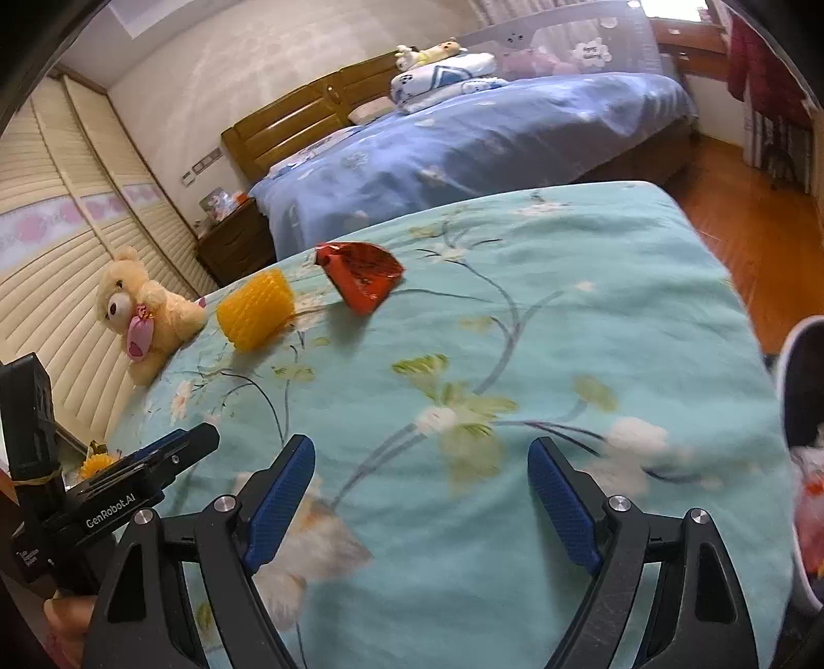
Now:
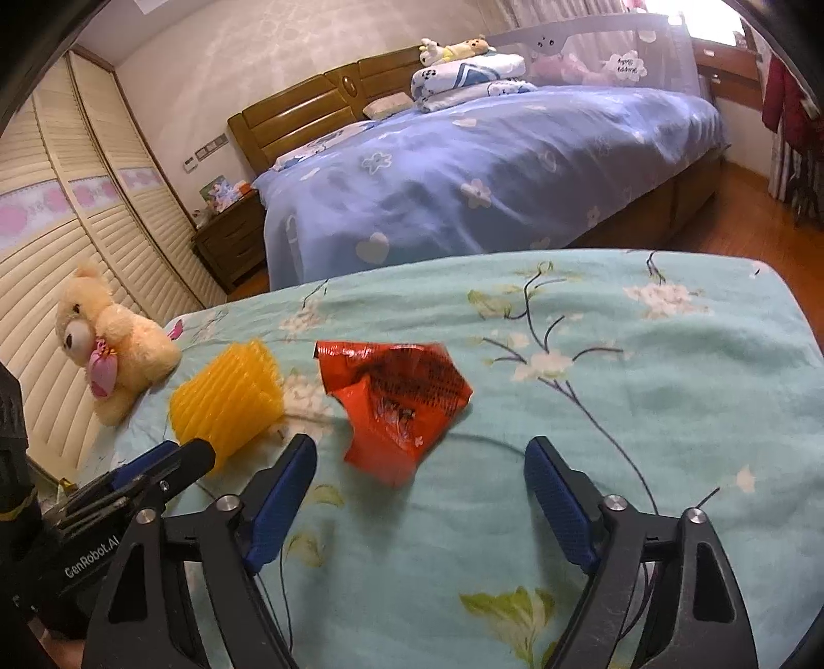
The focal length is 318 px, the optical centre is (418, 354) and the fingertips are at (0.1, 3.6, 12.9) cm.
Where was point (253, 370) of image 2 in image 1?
[281, 285]
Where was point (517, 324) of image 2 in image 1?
[437, 238]
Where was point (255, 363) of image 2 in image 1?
[279, 280]
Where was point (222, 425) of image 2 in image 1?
[259, 319]
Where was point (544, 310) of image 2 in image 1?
[454, 230]
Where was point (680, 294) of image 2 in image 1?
[553, 206]
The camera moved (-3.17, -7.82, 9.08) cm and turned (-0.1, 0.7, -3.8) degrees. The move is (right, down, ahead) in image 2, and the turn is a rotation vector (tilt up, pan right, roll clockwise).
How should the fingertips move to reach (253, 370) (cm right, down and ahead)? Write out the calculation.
Match in image 1: (281, 285)
Lens distortion: too large to triangulate
Depth by eye ≈ 14.9 cm
Right of the camera ≈ -8.5 cm
Down from the camera ≈ 0.8 cm
Offset = (right, down, depth) − fingertips = (-8.5, 0.8, 14.9) − (0.1, 3.6, 12.9) = (-8.6, -2.8, 2.0) cm
Between the fingers? no
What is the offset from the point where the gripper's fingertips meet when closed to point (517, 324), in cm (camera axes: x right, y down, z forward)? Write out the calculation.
Match in image 1: (437, 238)
Lens distortion: too large to triangulate
Depth by eye ≈ 15.5 cm
Right of the camera ≈ 5.0 cm
Down from the camera ≈ -1.5 cm
Offset = (right, down, depth) − fingertips = (5.0, -1.5, 15.5) − (0.1, 3.6, 12.9) = (4.9, -5.1, 2.6) cm
Between the fingers? no
